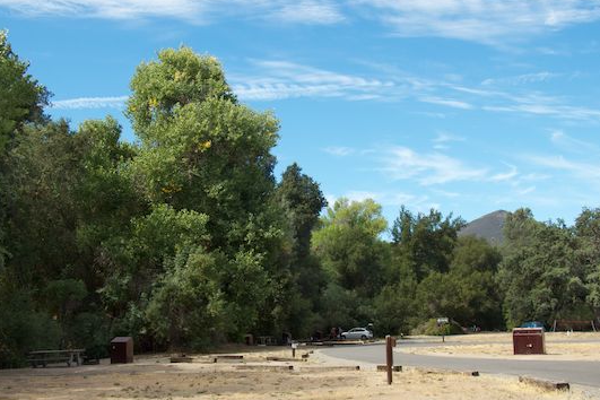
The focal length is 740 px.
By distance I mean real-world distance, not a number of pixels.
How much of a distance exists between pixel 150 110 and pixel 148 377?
28.6 metres

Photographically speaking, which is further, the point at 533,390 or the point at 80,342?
the point at 80,342

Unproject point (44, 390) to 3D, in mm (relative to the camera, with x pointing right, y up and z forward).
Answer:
(-5819, -4338, 16658)

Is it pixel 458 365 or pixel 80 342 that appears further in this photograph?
pixel 80 342

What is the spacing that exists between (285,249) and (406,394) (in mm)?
30896

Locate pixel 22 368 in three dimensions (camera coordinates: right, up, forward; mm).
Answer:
(-10053, -6109, 26426)

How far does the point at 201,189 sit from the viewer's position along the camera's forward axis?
4287 cm

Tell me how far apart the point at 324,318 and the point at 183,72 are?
26827mm

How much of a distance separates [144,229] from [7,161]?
39.1ft

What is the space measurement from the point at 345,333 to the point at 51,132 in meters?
36.7

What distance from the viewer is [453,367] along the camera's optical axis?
878 inches

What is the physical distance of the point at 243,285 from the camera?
40.0m

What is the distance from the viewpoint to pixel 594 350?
30.6m

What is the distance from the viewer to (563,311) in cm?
7591

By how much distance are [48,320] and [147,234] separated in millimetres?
10408

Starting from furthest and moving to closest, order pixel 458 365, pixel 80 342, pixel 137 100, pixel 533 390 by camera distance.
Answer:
pixel 137 100, pixel 80 342, pixel 458 365, pixel 533 390

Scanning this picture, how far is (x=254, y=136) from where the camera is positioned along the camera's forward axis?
1705 inches

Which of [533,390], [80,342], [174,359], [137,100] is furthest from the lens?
[137,100]

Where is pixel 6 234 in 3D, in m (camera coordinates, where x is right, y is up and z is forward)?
(-12.22, -1.43, 30.38)

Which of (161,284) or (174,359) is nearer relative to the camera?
(174,359)

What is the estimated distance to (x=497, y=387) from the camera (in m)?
15.6

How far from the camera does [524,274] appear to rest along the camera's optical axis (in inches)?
3080

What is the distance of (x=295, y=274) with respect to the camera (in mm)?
55400
